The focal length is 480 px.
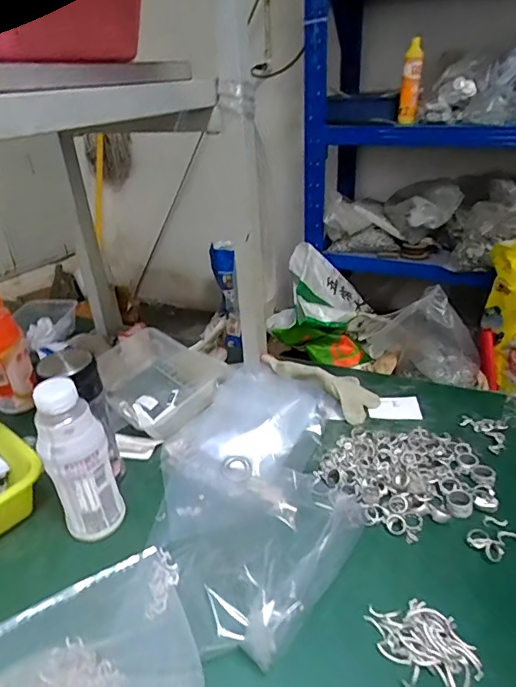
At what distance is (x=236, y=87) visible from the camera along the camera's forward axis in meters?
0.589

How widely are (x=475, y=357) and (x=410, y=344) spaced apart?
0.212 m

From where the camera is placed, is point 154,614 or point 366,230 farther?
point 366,230

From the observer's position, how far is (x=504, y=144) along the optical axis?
5.374 feet

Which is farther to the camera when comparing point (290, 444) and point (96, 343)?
point (96, 343)

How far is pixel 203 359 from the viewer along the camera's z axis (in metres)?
0.806

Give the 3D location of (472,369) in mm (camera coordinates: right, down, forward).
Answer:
(684, 82, 1519)

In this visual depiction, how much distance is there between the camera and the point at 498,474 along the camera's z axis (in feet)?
1.889

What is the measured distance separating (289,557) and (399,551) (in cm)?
12.4

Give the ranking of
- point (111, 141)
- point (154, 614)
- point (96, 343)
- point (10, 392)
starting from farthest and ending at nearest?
point (111, 141)
point (96, 343)
point (10, 392)
point (154, 614)

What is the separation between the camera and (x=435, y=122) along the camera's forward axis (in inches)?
63.75

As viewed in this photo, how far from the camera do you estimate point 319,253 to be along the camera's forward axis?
6.145 ft

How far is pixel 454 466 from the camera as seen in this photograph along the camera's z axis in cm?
60.0

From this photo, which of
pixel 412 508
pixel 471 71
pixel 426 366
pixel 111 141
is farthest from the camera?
pixel 111 141

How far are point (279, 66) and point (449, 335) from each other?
1.367m

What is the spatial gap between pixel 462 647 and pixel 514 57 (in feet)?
5.982

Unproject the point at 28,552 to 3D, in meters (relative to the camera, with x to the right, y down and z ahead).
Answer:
(-0.262, 0.239, 0.545)

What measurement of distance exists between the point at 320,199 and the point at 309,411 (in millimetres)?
1285

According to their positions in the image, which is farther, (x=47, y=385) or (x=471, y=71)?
(x=471, y=71)

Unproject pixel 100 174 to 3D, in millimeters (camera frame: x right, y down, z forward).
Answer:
(-824, -888, 2500)

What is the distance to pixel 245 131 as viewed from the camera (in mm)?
621

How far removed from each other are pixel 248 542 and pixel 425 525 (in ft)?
0.656

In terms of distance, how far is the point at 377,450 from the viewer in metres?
0.636
